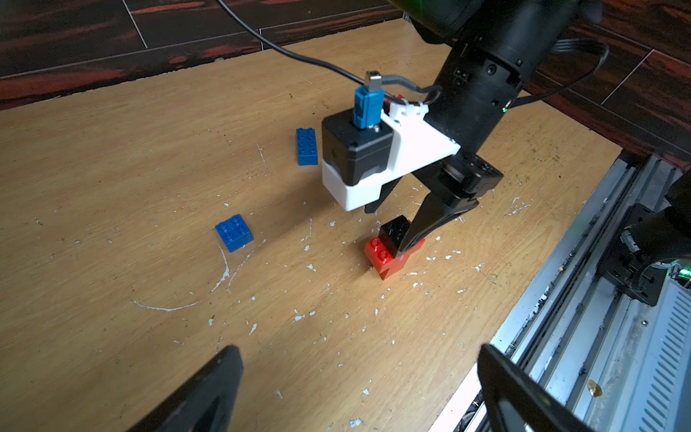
Along where the gripper points, the separation between its tips and the black brick located at (392, 229) is sixteen centimetres.
The move that takes the tool tip to the oblong blue brick located at (306, 146), in its own frame, is seven centimetres left, one centimetre up and thirty-three centimetres forward.
To be in line with the black brick located at (392, 229), the fingertips should slide four centimetres right.
Relative to the end effector, the square blue brick located at (235, 233) falls on the left.
